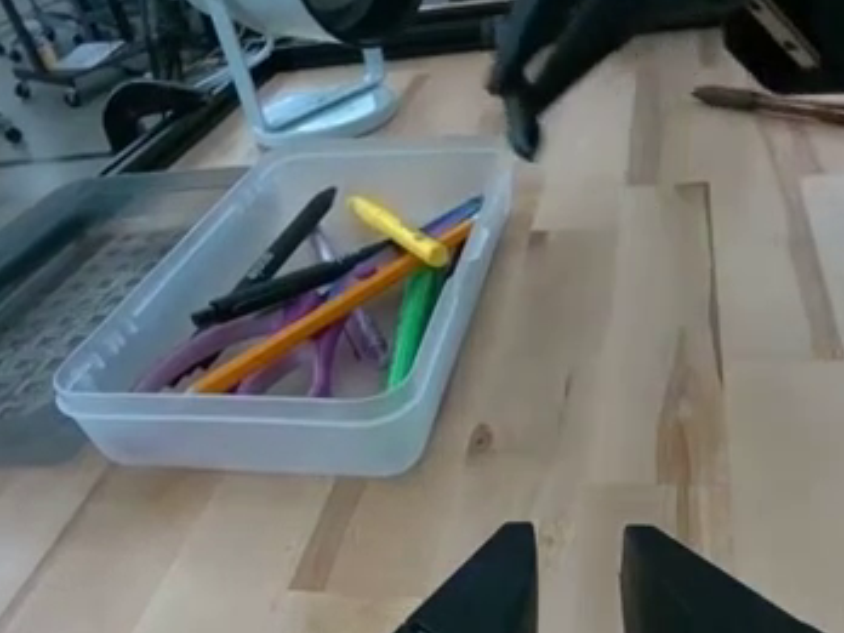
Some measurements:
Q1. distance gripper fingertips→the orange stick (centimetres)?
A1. roughly 23.2 cm

